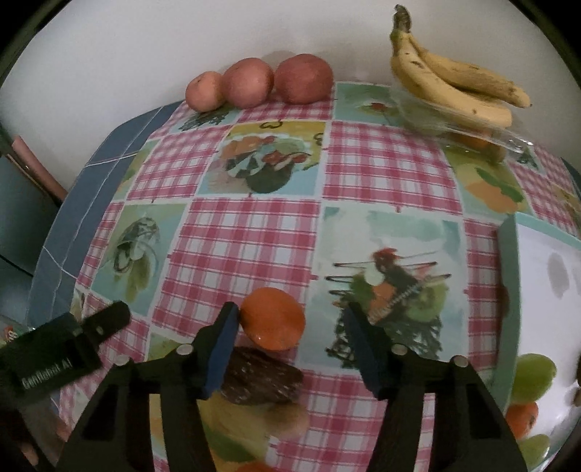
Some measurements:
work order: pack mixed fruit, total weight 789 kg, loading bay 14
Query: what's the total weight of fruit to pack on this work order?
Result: the total weight to pack is 789 kg.
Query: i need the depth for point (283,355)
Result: Point (283,355) has a depth from the camera of 13.3 cm.
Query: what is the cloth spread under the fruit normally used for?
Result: covering and protecting a table
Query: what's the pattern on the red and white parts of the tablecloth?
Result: a small check, like gingham
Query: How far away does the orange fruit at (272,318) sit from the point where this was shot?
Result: From where the picture was taken, the orange fruit at (272,318) is about 11.1 cm away.
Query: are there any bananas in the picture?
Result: yes, near the top right
